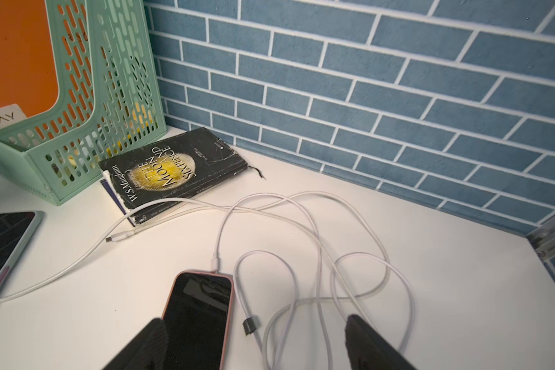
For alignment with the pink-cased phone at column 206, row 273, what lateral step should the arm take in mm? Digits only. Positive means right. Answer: -57
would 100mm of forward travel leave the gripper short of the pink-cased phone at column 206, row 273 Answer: yes
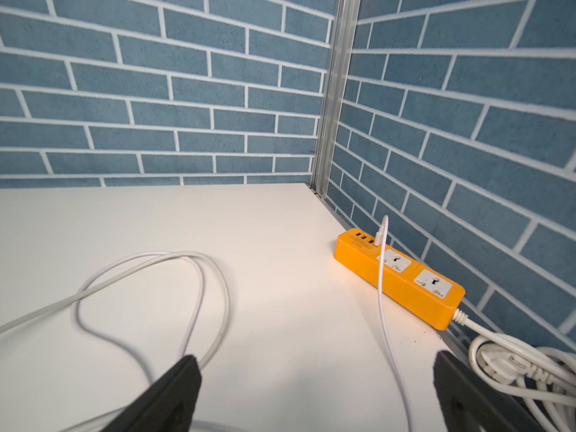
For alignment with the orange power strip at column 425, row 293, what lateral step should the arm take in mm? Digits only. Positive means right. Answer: 125
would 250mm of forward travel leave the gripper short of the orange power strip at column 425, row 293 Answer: no
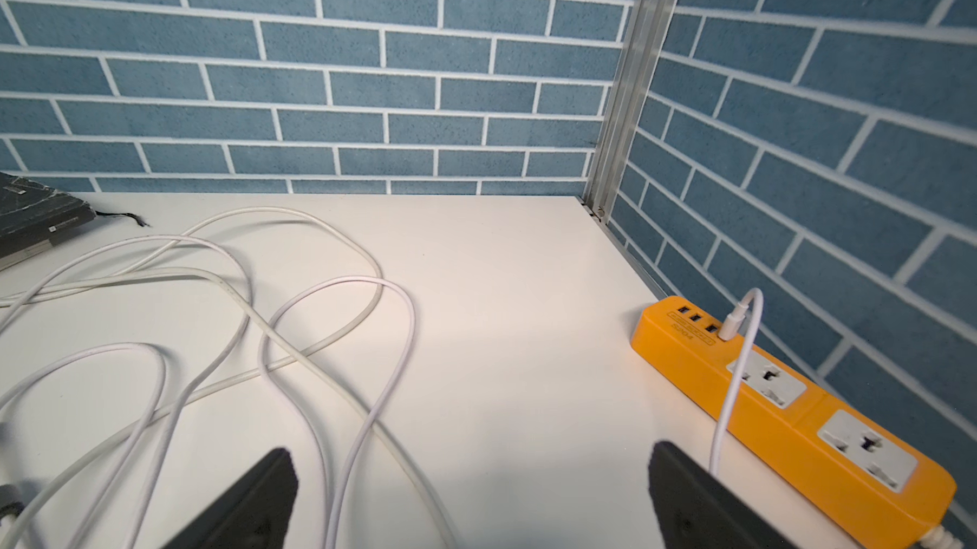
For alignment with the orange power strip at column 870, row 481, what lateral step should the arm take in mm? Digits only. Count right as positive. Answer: 206
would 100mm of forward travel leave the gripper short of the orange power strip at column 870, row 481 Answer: no
